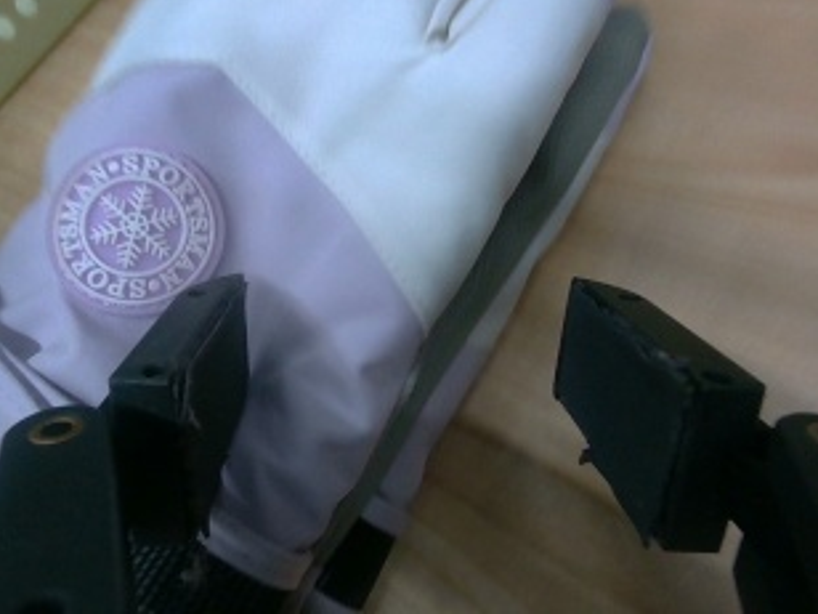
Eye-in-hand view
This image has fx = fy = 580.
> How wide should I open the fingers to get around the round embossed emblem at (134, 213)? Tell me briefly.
Something like 2.9cm.
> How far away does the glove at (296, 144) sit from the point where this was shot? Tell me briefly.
Somewhere near 10.0cm.
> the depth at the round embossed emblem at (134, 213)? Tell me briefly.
9.8cm, roughly.
